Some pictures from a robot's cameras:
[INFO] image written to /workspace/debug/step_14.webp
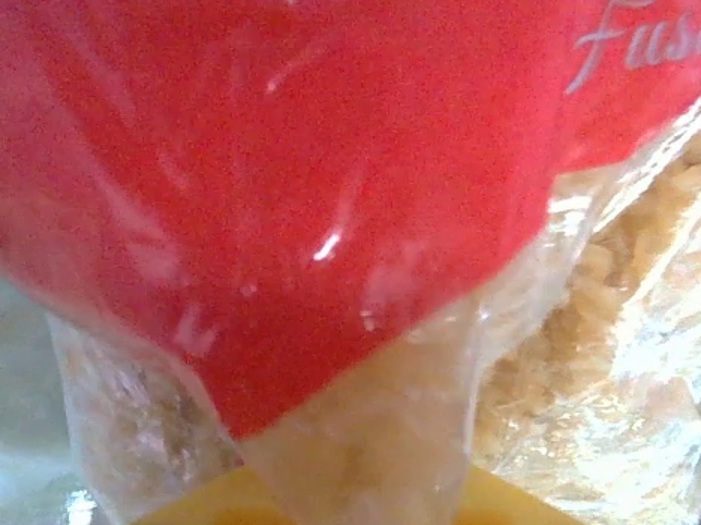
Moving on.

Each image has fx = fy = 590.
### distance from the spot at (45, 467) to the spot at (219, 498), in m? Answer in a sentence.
The spot at (45, 467) and the spot at (219, 498) are 0.066m apart.

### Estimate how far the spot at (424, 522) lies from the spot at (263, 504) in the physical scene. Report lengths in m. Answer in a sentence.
Taking depth into account, the spot at (263, 504) and the spot at (424, 522) are 0.020m apart.

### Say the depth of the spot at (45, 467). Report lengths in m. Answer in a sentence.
The camera's distance to the spot at (45, 467) comes out to 0.121m.

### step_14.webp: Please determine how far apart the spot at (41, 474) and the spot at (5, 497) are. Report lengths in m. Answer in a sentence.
Measured point to point, the spot at (41, 474) and the spot at (5, 497) are 0.008m apart.

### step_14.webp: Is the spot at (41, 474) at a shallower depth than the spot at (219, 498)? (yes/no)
No

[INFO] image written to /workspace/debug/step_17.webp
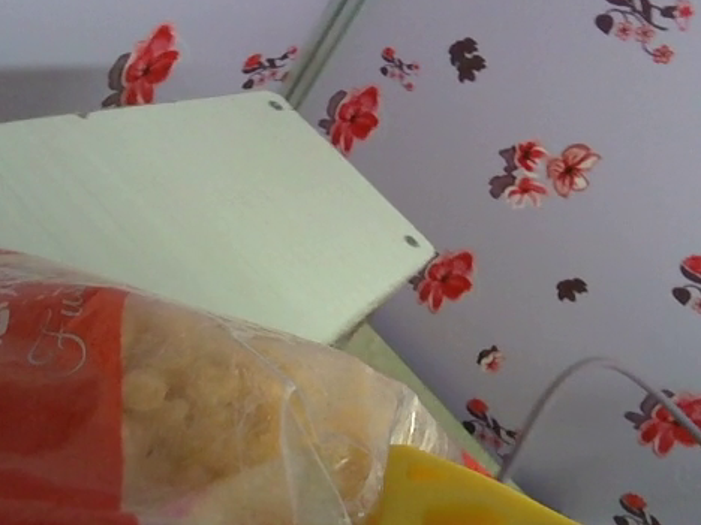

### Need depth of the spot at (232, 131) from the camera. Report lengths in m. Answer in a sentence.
From where the picture was taken, the spot at (232, 131) is about 0.426m away.

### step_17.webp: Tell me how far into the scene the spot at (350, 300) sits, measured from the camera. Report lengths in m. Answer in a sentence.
From where the picture was taken, the spot at (350, 300) is about 0.371m away.

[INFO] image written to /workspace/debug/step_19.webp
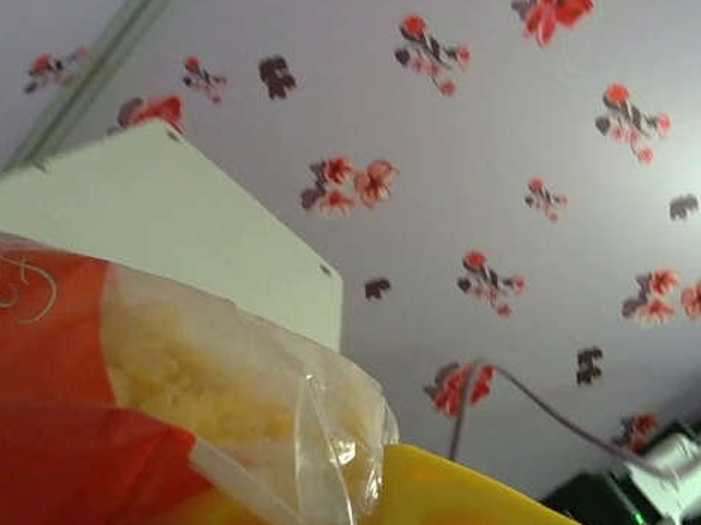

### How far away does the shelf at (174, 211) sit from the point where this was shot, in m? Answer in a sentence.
The shelf at (174, 211) is at a depth of 0.358m.

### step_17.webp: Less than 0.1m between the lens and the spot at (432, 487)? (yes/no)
Yes

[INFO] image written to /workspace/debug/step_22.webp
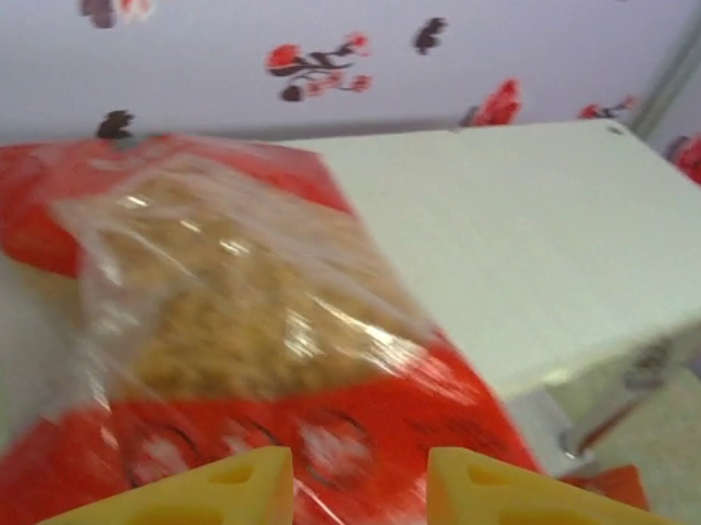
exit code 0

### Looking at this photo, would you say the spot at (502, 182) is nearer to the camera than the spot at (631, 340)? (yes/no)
No

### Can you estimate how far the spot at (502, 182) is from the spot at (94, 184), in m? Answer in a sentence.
Measured in 3D, the distance from the spot at (94, 184) to the spot at (502, 182) is 0.280m.

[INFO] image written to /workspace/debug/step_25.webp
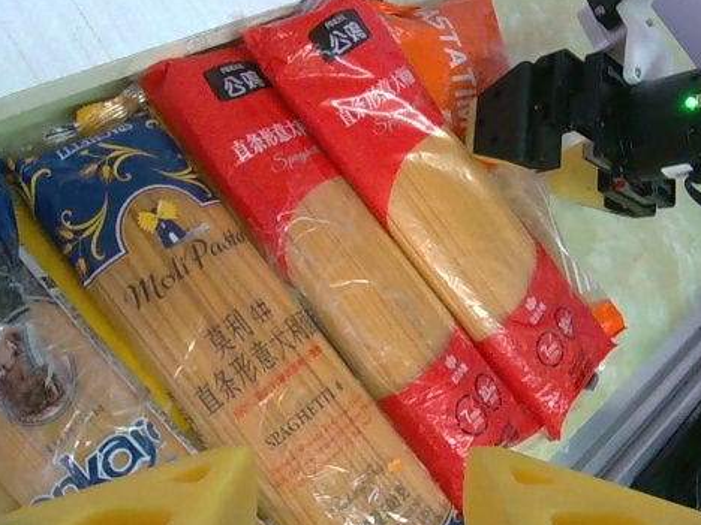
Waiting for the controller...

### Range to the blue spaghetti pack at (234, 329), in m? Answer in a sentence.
The distance from the camera to the blue spaghetti pack at (234, 329) is 0.273m.

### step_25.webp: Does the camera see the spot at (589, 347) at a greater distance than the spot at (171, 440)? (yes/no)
Yes

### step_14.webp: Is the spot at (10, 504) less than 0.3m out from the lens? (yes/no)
Yes

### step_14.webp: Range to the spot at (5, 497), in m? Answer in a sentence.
Along the camera's viewing axis, the spot at (5, 497) is 0.119m out.

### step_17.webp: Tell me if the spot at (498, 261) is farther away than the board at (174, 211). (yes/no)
Yes

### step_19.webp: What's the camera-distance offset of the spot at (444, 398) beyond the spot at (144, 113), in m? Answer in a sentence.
The depth offset of the spot at (444, 398) relative to the spot at (144, 113) is 0.128m.

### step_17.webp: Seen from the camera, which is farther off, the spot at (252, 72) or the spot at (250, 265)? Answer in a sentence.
Of the two, the spot at (252, 72) and the spot at (250, 265), the farther is the spot at (252, 72).

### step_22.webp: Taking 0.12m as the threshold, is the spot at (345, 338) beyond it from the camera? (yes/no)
Yes

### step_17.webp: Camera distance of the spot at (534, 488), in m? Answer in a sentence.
The camera's distance to the spot at (534, 488) comes out to 0.895m.

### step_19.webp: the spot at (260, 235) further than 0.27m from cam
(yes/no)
Yes

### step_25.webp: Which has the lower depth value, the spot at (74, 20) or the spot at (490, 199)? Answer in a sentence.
Of the spot at (74, 20) and the spot at (490, 199), nearest the camera position is the spot at (74, 20).

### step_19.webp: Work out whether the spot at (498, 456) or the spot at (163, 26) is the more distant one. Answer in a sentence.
Measured from the camera, the farther of the spot at (498, 456) and the spot at (163, 26) is the spot at (498, 456).

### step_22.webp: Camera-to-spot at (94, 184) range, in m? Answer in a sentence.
The picture puts the spot at (94, 184) at a depth of 0.200m.

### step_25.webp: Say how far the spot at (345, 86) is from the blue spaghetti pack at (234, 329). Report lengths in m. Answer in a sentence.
The segment joining the spot at (345, 86) and the blue spaghetti pack at (234, 329) has a length of 0.145m.

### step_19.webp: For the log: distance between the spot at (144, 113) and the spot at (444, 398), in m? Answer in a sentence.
The straight-line distance between the spot at (144, 113) and the spot at (444, 398) is 0.624m.

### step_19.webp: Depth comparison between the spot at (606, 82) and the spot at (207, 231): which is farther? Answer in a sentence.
Checking the spot at (606, 82) against the spot at (207, 231), the farther from the camera turns out to be the spot at (606, 82).

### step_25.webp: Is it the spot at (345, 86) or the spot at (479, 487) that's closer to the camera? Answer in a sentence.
Comparing how far the spot at (345, 86) and the spot at (479, 487) are from the camera, the nearer is the spot at (479, 487).

